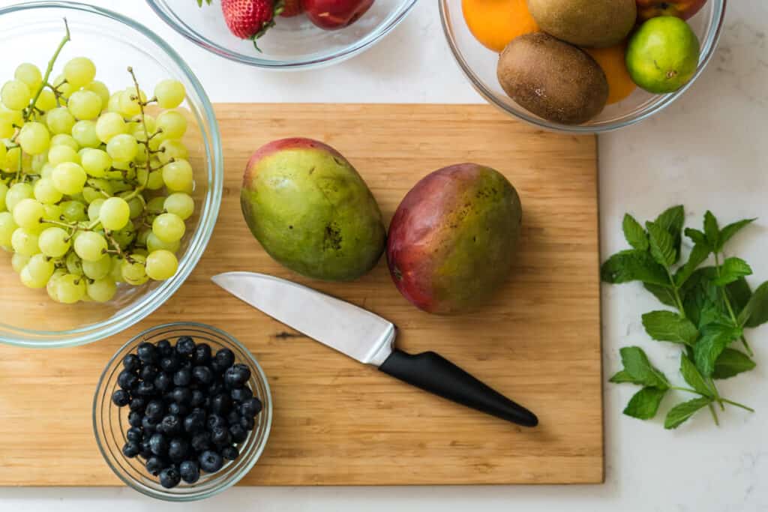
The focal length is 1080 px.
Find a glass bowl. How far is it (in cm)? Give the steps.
Location: (119, 423)
Opposite edges: (99, 447), (268, 384)
Size in the image = √((268 - 99)² + (447 - 384)²) = 180 px
Real size ≈ 12.2 cm
Distance from the camera = focal length × real size / size in the image = 1080 × 12.2 / 180 = 73.2 cm
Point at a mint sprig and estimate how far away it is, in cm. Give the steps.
Location: (693, 312)
Opposite edges: (680, 205), (691, 416)
Size in the image = √((691 - 680)² + (416 - 205)²) = 211 px
Real size ≈ 14.7 cm
Distance from the camera = focal length × real size / size in the image = 1080 × 14.7 / 211 = 75.2 cm
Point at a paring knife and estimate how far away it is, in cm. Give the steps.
Location: (366, 341)
Opposite edges: (214, 276), (537, 423)
Size in the image = √((537 - 214)² + (423 - 276)²) = 355 px
Real size ≈ 24.3 cm
Distance from the camera = focal length × real size / size in the image = 1080 × 24.3 / 355 = 73.9 cm
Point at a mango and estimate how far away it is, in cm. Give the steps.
Location: (454, 238)
Opposite edges: (420, 308), (490, 168)
Size in the image = √((490 - 420)² + (308 - 168)²) = 157 px
Real size ≈ 10.0 cm
Distance from the camera = focal length × real size / size in the image = 1080 × 10.0 / 157 = 68.8 cm
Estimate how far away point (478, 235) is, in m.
0.677
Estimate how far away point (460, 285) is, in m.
0.686
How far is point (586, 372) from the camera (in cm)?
75.4
